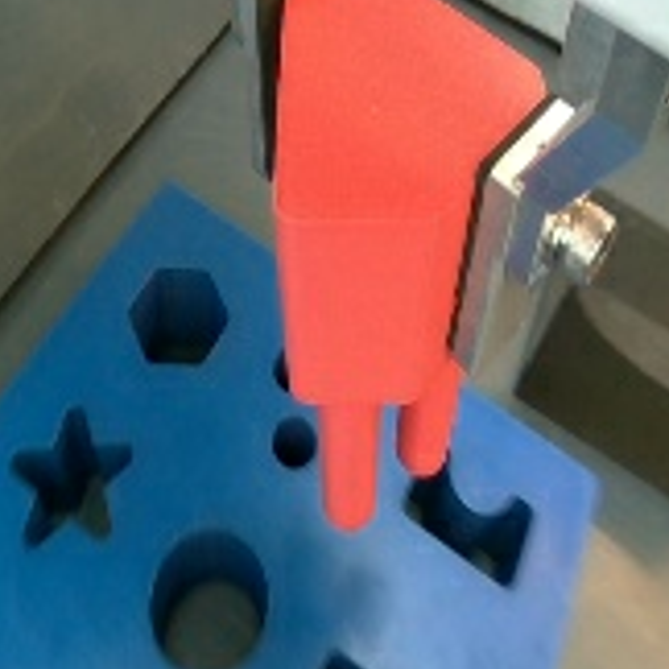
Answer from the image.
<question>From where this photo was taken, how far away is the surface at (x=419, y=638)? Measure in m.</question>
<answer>0.24 m</answer>
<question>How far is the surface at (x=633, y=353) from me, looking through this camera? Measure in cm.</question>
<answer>30 cm</answer>
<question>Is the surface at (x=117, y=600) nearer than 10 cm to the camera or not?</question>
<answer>nope</answer>
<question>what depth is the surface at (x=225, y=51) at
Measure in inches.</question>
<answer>17 in</answer>
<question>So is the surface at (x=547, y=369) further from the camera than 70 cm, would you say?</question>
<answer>nope</answer>
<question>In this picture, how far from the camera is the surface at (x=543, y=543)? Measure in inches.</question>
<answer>10 in</answer>
